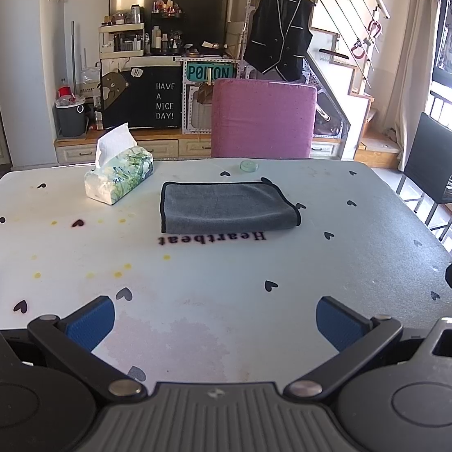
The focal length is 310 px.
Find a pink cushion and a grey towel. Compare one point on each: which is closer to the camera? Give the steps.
Pink cushion: pixel (257, 118), depth ≈ 199.7 cm
Grey towel: pixel (230, 207), depth ≈ 69.5 cm
Comparison: 69.5 < 199.7
Closer: grey towel
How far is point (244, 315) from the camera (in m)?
0.479
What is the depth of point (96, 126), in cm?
224.9
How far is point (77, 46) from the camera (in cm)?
204.0
